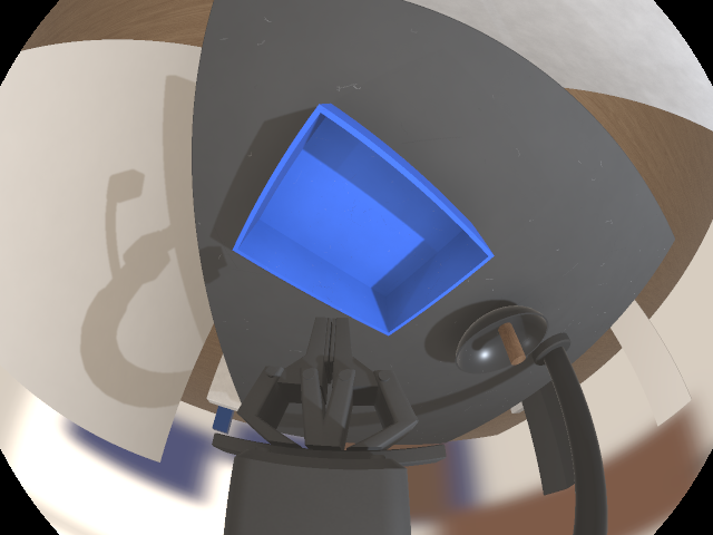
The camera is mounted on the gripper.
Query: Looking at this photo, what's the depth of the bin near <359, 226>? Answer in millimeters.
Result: 239 mm.
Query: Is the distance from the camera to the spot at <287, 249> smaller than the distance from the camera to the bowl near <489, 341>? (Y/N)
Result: Y.
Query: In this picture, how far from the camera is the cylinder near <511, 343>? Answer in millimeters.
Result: 298 mm.
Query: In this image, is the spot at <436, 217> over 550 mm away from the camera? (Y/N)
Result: N.
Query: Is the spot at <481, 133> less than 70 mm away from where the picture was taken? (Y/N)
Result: N.
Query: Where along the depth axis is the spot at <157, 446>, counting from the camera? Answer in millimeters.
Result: 520 mm.
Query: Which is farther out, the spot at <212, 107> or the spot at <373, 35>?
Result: The spot at <212, 107>.
